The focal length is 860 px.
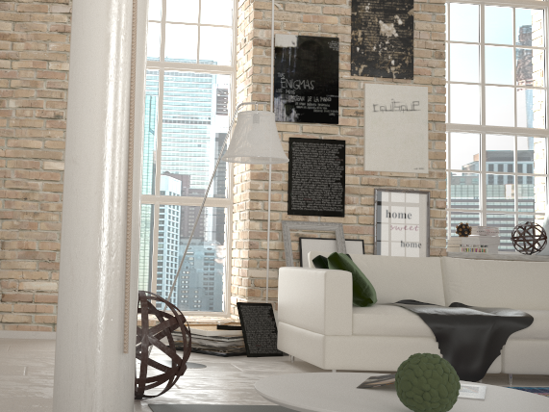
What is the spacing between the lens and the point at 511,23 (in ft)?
29.6

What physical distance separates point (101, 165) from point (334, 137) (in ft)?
17.7

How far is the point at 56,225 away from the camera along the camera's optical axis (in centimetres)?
703

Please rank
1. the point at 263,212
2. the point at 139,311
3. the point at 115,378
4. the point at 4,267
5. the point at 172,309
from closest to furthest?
the point at 115,378 → the point at 172,309 → the point at 139,311 → the point at 4,267 → the point at 263,212

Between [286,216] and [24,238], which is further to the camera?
[286,216]

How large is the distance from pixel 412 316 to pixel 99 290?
342cm

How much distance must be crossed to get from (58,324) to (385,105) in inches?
225

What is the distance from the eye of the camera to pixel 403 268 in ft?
21.0

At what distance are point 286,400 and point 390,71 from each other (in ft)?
19.0

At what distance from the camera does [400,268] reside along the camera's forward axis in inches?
252

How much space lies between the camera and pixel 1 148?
6.94 meters

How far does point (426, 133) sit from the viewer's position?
7.92m

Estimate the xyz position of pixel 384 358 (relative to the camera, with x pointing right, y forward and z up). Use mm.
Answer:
(654, 5482, -927)

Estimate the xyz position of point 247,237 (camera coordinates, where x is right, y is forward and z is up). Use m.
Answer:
(-0.24, 7.52, -0.27)

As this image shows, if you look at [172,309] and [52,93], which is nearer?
[172,309]

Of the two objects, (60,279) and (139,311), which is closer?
(60,279)

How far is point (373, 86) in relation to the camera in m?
7.81

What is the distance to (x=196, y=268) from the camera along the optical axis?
26.4 ft

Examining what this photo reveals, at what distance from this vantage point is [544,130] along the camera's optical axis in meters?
8.99

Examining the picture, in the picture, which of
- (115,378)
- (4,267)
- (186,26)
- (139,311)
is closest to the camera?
(115,378)

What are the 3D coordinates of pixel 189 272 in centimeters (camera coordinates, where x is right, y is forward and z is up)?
(-79, 802, -62)

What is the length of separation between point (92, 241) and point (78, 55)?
1.83 feet

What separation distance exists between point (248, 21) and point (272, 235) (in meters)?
1.95
